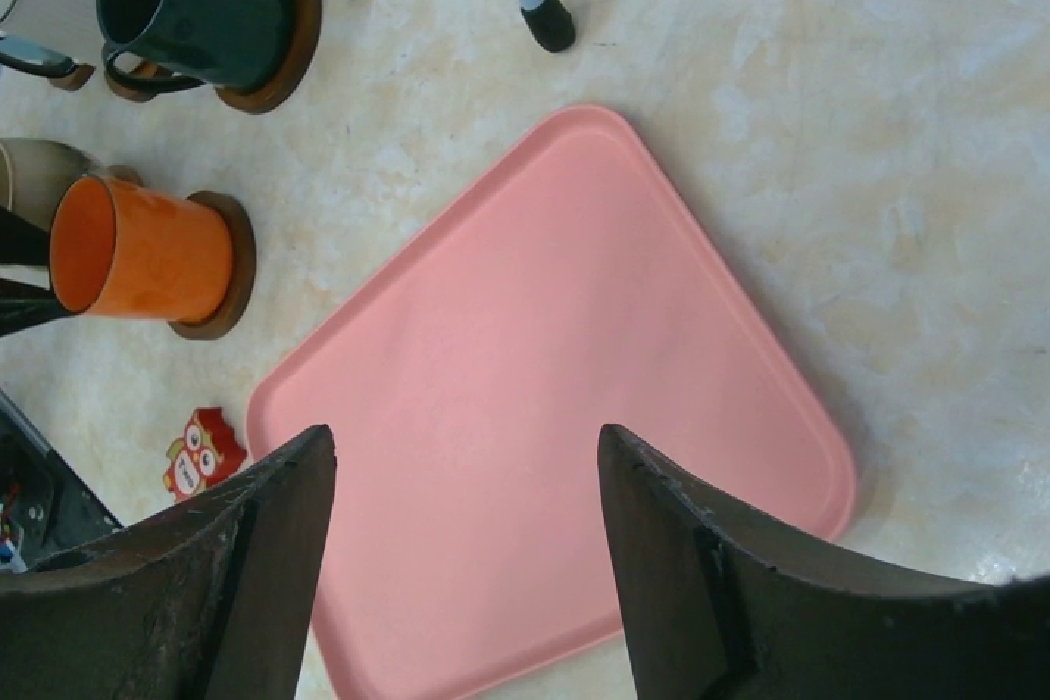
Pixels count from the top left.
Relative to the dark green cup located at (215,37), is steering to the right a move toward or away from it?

away from

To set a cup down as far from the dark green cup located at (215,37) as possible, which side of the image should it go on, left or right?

right

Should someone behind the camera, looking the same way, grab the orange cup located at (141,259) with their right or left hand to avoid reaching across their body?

left

